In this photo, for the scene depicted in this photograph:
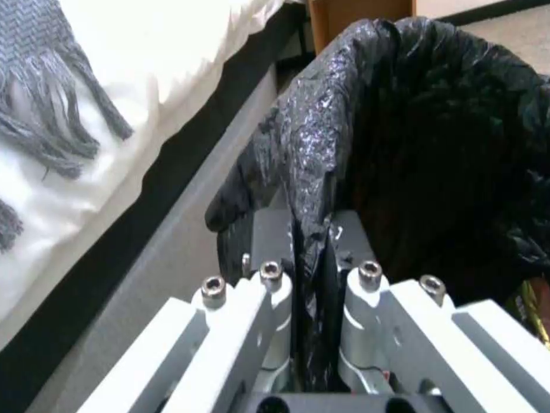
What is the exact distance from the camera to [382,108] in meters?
0.160

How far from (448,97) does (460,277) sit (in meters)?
0.112

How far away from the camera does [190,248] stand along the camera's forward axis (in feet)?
1.841

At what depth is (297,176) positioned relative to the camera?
112 mm

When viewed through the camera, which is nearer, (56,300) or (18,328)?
(18,328)

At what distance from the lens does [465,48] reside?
0.161 m

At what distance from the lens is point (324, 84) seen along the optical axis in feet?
0.392

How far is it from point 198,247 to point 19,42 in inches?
14.65

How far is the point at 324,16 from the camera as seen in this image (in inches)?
50.92

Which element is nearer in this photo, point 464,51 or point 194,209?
point 464,51

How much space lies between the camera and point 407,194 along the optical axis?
20.4 cm

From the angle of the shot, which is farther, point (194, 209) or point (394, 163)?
point (194, 209)

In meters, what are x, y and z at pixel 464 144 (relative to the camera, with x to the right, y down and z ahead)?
(0.126, -0.031, 0.190)

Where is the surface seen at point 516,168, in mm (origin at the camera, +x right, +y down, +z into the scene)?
(164, -19, 194)

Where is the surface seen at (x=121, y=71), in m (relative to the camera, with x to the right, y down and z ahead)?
(-0.190, -0.125, 0.353)

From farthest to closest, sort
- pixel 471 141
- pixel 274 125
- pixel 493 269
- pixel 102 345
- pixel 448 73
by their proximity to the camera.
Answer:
pixel 102 345 > pixel 493 269 > pixel 471 141 > pixel 448 73 > pixel 274 125

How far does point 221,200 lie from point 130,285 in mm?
336

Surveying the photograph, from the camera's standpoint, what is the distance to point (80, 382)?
1.233 ft

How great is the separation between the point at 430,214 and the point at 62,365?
425 millimetres

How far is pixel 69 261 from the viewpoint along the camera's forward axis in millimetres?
328

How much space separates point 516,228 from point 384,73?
0.146 metres

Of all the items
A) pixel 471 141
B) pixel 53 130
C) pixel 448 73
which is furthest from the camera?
pixel 53 130

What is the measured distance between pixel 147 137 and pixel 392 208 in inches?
13.00
